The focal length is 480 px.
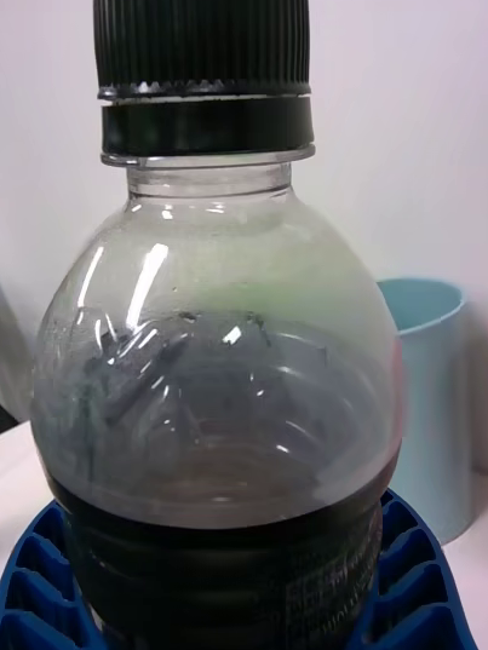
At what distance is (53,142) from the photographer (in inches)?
40.57

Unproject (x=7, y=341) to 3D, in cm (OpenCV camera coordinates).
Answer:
(-114.8, 8.2, 225.9)

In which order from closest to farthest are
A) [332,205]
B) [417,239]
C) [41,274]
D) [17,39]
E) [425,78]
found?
[425,78] → [417,239] → [332,205] → [17,39] → [41,274]

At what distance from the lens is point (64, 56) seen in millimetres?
852

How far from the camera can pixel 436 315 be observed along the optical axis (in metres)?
0.476

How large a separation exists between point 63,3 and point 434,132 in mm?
700

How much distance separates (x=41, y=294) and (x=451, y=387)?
4.650ft

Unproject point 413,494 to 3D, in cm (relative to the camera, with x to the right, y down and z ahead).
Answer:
(15.0, 15.0, 42.6)

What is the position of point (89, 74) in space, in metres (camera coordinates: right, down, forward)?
(-0.272, -0.441, 0.818)

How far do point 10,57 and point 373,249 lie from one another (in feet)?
3.198

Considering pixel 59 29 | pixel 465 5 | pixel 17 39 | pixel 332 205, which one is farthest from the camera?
pixel 17 39

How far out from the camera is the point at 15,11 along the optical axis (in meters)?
0.924

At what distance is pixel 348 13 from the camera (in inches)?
17.83

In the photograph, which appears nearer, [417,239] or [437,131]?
[437,131]

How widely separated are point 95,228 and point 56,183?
0.178m

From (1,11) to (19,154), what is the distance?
0.328m

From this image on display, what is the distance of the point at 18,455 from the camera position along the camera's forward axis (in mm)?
792

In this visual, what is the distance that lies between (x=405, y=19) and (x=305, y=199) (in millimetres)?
206

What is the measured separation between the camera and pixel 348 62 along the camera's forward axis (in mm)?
471

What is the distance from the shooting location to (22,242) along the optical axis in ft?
4.849

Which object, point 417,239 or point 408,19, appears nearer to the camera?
point 408,19

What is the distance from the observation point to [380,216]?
1.670 feet

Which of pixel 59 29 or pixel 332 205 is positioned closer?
pixel 332 205
